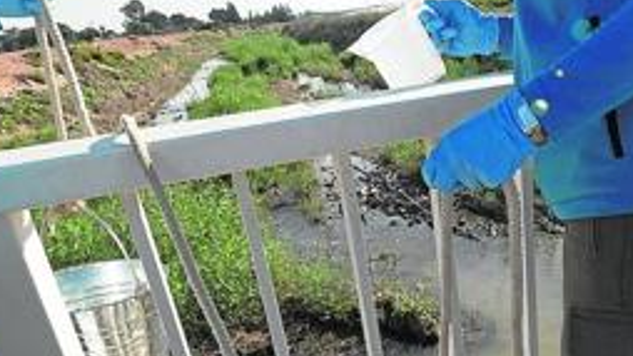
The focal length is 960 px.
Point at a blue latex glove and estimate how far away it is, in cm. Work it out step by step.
Position in the image: (479, 150)
Edges: (429, 185), (522, 103)
Apparent size = sqrt((522 - 429)^2 + (185 - 103)^2) = 124 px
True size ≈ 14.6 cm
Distance from the camera = focal length * true size / apparent size = 960 * 14.6 / 124 = 113.0 cm
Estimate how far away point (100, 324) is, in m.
1.523
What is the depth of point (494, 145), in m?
1.125
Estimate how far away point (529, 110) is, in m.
1.078
